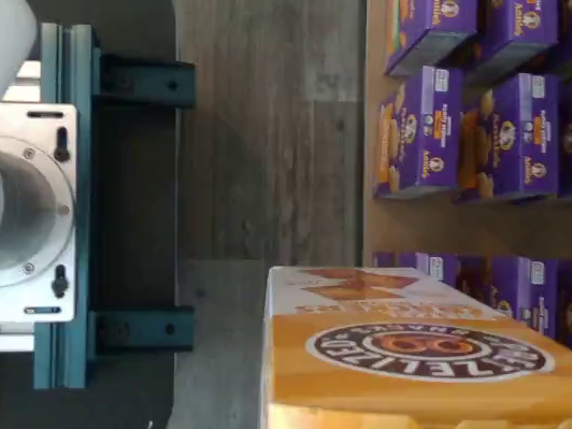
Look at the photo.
Question: Which object has the greater depth, the surface at 260,63 or the surface at 112,106? Use a full sentence.
Answer: Looking at the surface at 260,63 and the surface at 112,106, the one further back is the surface at 260,63.

Question: The surface at 303,147 farther than the surface at 95,382 by? A rough figure will do. Use a full sentence.
Answer: The depth offset of the surface at 303,147 relative to the surface at 95,382 is 15 in.

Question: By what amount is the surface at 465,243 deeper than the surface at 81,417? A rough figure will do. Use a full sentence.
Answer: The camera's distance to the surface at 465,243 is greater than its distance to the surface at 81,417 by 13 in.

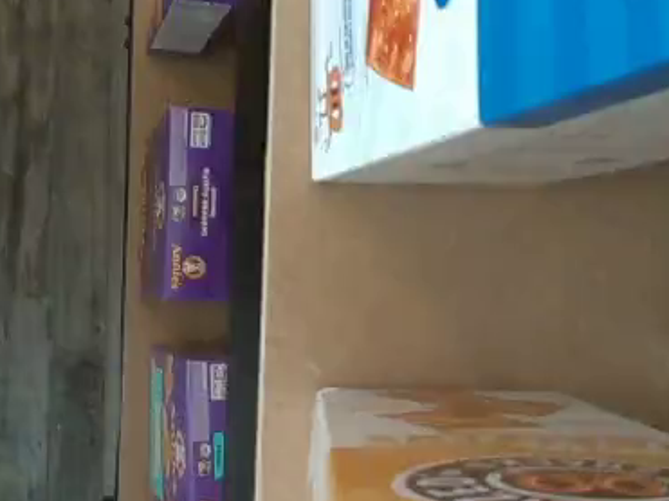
Question: Which object has the greater depth, the surface at 213,267 or the surface at 323,15? Use a full sentence.
Answer: Looking at the surface at 213,267 and the surface at 323,15, the one further back is the surface at 213,267.

Question: The surface at 82,447 farther than the surface at 518,289 by? A rough figure will do. Use a full sentence.
Answer: The depth offset of the surface at 82,447 relative to the surface at 518,289 is 26 in.

Question: By what amount is the surface at 60,350 deeper than the surface at 550,307? A rough figure will do. Use a full sentence.
Answer: The camera's distance to the surface at 60,350 is greater than its distance to the surface at 550,307 by 26 in.

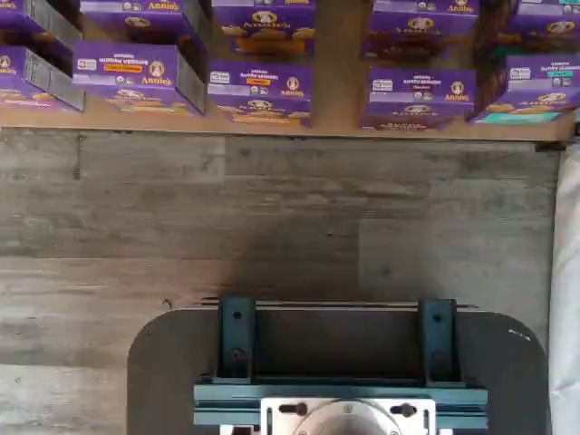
Question: Which object has the greater depth, the surface at 167,213 or the surface at 530,67? Use a full sentence.
Answer: Looking at the surface at 167,213 and the surface at 530,67, the one further back is the surface at 167,213.

Question: The surface at 132,207 farther than the surface at 278,14 by? A rough figure will do. Use a full sentence.
Answer: The depth offset of the surface at 132,207 relative to the surface at 278,14 is 10 in.

